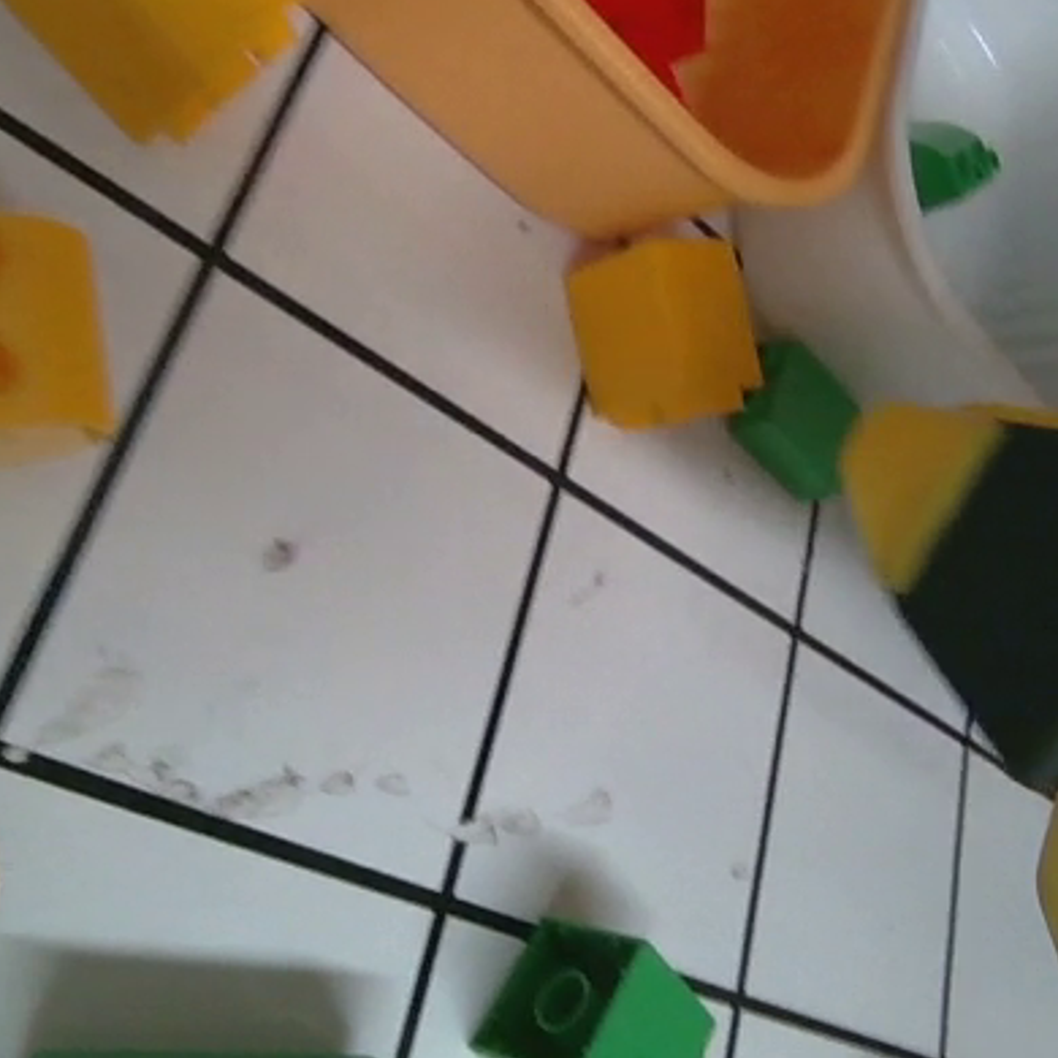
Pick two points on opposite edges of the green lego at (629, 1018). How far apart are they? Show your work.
True size ≈ 4.3 cm
Edges: (504, 990), (708, 1036)
Size in pixels = sqrt((708 - 504)^2 + (1036 - 990)^2) = 209 px
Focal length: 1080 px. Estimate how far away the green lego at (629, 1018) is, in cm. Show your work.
Depth = focal length * true size / size in pixels = 1080 * 4.3 / 209 = 22.2 cm
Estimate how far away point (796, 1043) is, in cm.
28.3
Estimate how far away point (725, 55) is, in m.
0.321
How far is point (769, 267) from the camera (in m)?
0.314
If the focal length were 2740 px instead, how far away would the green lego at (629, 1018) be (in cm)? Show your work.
Depth = focal length * true size / size in pixels = 2740 * 4.3 / 209 = 56.4 cm
